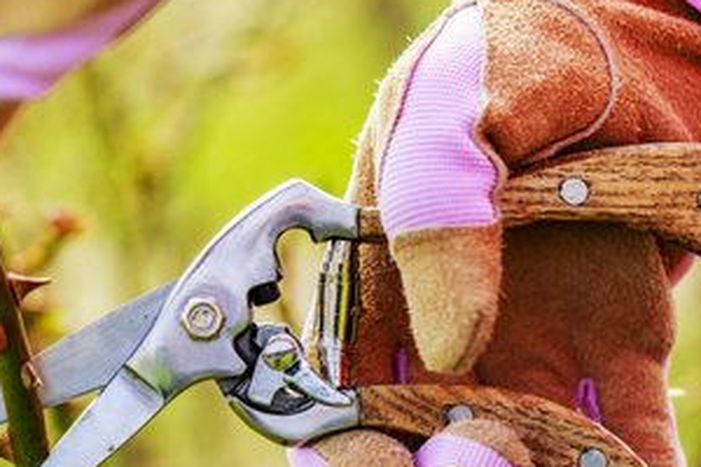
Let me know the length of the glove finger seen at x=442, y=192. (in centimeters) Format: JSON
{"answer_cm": 7.4}
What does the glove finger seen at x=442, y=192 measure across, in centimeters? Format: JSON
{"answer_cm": 2.4}
